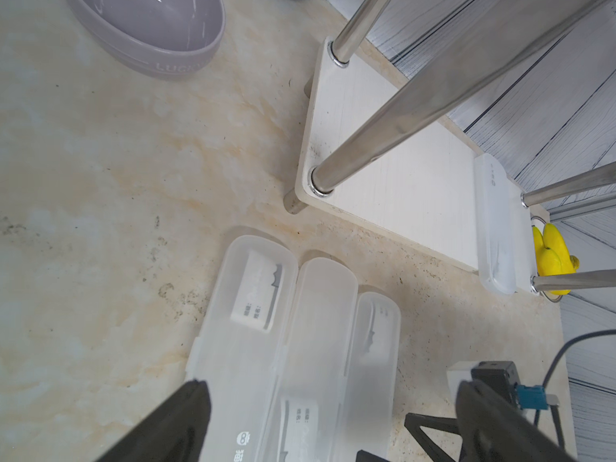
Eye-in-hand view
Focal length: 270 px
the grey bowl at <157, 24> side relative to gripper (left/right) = Left.
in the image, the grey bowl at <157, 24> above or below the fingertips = Above.
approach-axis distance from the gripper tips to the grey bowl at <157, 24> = 245 mm.
